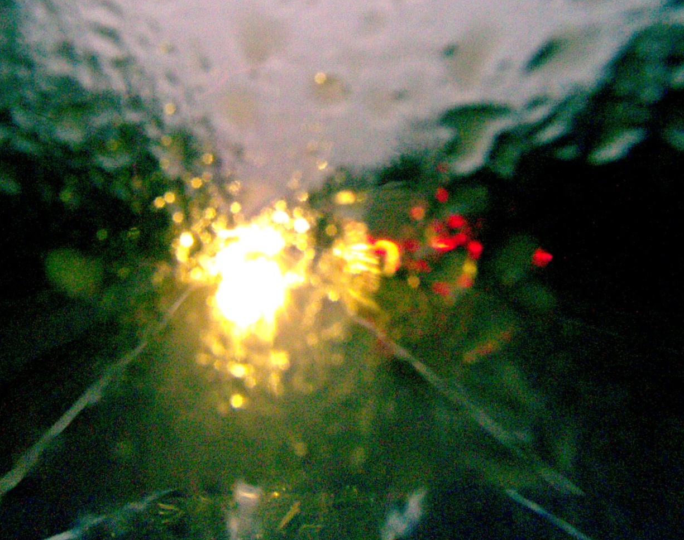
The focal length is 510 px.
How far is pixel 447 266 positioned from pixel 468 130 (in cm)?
3341

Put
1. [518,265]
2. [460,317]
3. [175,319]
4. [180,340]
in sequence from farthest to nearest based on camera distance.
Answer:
[518,265], [460,317], [175,319], [180,340]

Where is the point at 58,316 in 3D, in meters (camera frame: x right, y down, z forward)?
(-6.29, 1.08, 10.58)

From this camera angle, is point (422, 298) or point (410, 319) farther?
point (422, 298)

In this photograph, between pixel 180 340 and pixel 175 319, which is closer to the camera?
pixel 180 340

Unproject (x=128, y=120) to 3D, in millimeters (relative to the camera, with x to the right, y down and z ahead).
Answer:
(-19720, -13858, 43990)

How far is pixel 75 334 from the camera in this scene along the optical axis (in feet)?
28.4

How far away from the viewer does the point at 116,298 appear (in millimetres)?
13118

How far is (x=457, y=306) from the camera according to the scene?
34.7 ft

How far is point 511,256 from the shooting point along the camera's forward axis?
87.8 feet

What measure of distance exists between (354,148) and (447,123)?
13.3 m

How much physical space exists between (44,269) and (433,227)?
61.0 ft

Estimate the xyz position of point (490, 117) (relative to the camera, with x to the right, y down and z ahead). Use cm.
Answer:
(1090, -1140, 3983)

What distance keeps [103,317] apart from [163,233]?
43.0 m

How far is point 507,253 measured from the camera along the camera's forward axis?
26829 mm

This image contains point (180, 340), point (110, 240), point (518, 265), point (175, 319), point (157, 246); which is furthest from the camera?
point (157, 246)

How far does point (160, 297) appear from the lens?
1279cm

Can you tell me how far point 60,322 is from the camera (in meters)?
9.95

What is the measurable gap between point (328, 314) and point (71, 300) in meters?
7.60

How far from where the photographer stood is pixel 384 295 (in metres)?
11.7

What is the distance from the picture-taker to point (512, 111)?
36.9m

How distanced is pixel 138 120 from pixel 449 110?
30.4 m

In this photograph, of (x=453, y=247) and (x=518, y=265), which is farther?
(x=518, y=265)
